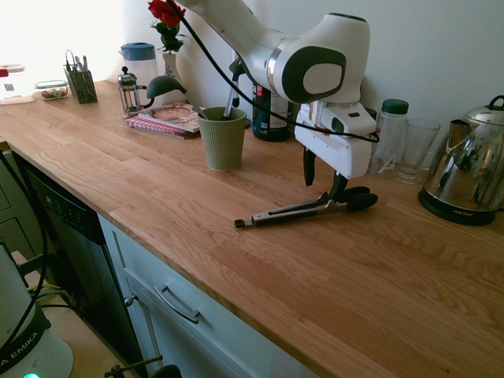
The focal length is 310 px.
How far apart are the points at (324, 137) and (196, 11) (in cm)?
31.2
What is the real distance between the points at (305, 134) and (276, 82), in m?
0.195
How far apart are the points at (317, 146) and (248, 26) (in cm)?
25.4
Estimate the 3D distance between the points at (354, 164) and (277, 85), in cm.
18.9
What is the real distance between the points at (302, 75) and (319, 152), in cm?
20.1
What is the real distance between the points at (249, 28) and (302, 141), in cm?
25.6
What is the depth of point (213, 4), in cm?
42.8
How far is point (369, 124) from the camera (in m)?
0.519
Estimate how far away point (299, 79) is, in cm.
45.4
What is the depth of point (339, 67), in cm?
46.9
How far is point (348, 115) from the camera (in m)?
0.527
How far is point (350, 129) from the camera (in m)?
0.506
